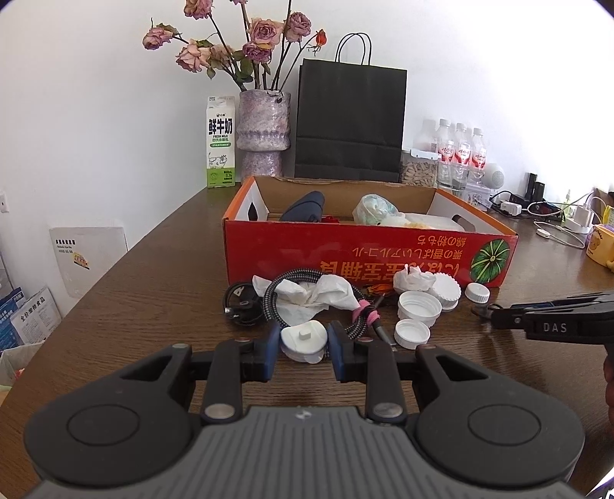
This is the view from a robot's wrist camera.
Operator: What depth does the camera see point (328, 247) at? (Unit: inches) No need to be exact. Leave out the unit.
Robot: 10
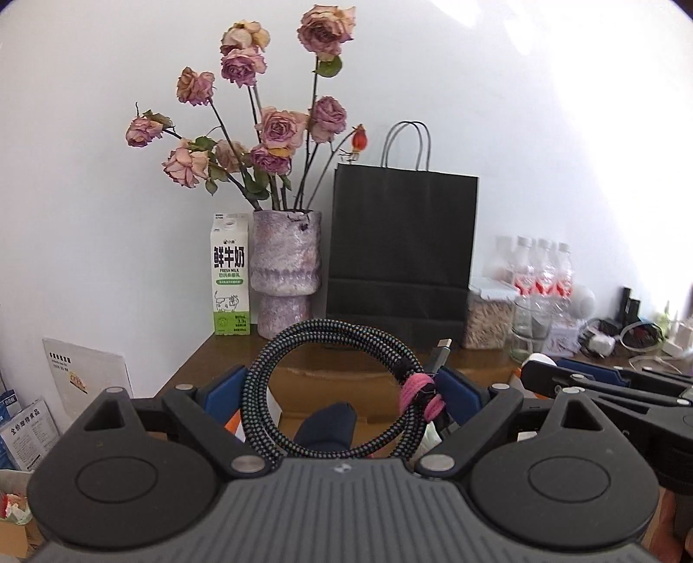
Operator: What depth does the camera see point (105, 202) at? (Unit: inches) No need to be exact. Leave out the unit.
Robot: 25
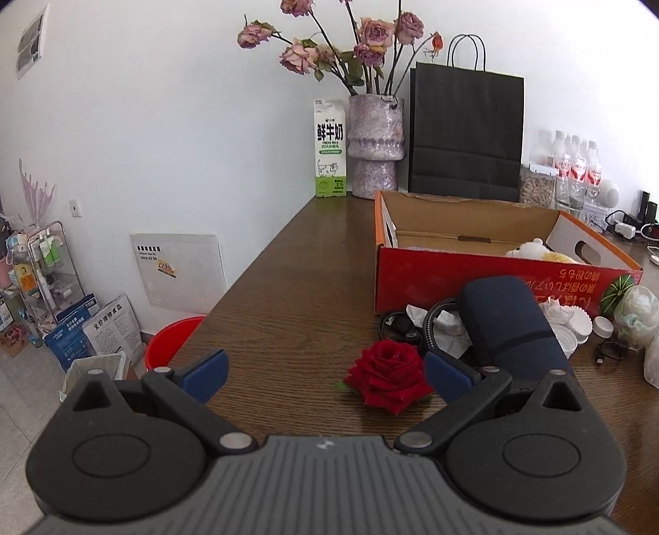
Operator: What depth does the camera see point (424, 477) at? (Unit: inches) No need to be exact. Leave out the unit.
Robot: 2
